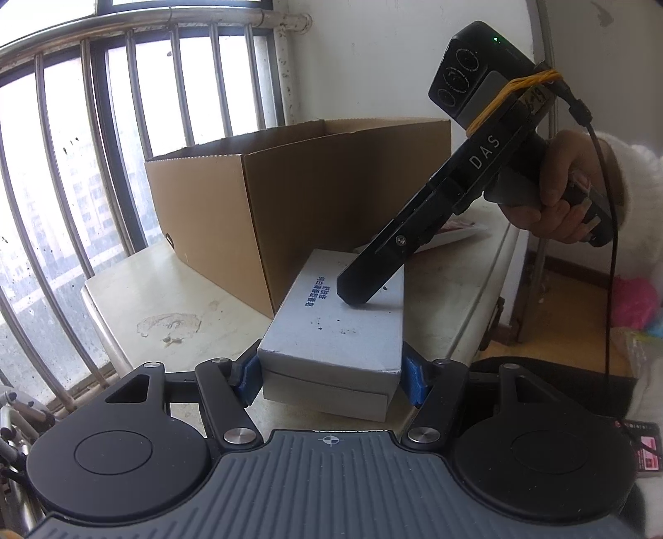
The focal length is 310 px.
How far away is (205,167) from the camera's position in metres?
0.18

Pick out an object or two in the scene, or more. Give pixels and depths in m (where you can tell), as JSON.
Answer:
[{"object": "sleeve", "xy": [638, 183]}, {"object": "carton", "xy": [290, 199], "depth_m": 0.186}, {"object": "window bars", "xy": [54, 166]}, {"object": "table", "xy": [174, 299], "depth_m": 0.280}]

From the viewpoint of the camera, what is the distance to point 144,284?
31.2 cm

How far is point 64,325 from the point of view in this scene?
531mm

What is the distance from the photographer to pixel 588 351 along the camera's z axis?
0.83 metres

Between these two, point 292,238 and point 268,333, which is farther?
point 292,238

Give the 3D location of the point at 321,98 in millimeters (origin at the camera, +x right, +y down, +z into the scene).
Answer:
(-32, -608, 961)

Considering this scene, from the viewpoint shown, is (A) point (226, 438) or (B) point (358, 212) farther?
(B) point (358, 212)

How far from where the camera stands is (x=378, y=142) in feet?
0.74

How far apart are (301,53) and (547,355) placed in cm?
136.8

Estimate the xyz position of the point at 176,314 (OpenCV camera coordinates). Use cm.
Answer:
(-14.0, 3.7, 25.8)

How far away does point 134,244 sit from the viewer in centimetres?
65.9

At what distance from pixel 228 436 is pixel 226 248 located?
17.6 cm

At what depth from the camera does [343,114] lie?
95.1 centimetres

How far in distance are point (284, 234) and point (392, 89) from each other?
0.84 meters

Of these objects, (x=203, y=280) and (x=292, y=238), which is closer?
(x=292, y=238)

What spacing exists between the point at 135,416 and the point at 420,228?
122 mm

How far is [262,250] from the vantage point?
7.28 inches
